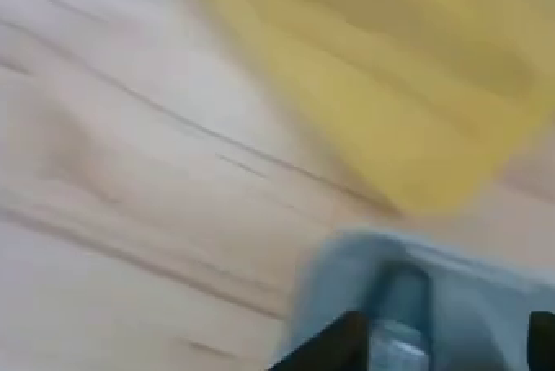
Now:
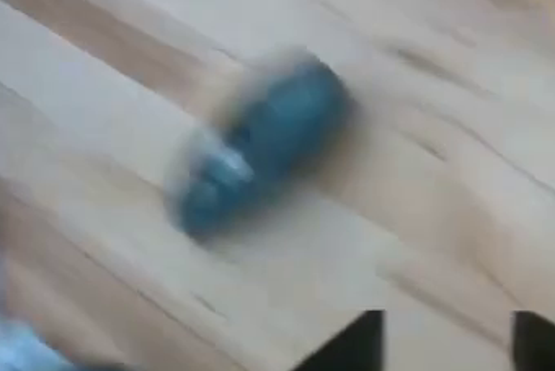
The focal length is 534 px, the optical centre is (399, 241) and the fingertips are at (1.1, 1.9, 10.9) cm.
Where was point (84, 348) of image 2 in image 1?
out of view
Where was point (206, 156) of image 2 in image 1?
out of view
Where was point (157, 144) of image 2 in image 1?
out of view
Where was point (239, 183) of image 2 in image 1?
out of view
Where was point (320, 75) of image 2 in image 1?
out of view
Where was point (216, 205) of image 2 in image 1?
out of view
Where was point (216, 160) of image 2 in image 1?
out of view
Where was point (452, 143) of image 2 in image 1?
[28, 54]
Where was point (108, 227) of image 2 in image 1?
out of view
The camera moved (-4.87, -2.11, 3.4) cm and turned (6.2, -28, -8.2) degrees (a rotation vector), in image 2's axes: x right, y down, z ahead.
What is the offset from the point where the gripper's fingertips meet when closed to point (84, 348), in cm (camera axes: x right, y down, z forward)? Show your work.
Same point in image 1: out of view, so can't triangulate
Depth ≈ 29.7 cm
Right of the camera ≈ -17.7 cm
Down from the camera ≈ 6.0 cm
Offset = (right, down, depth) - fingertips = (-17.7, 6.0, 29.7) - (1.1, 1.9, 10.9) = (-18.8, 4.1, 18.8) cm
Between the fingers? no
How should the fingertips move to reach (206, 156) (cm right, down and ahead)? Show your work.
Same point in image 1: out of view, so can't triangulate
Depth ≈ 25.6 cm
Right of the camera = (x - centre x) × depth / focal length = (206 - 399) × 25.6 / 534 = -9.3 cm
Down from the camera = (y - centre y) × depth / focal length = (156 - 241) × 25.6 / 534 = -4.1 cm
Offset = (right, down, depth) - fingertips = (-9.3, -4.1, 25.6) - (1.1, 1.9, 10.9) = (-10.4, -6.0, 14.7) cm
Between the fingers? no
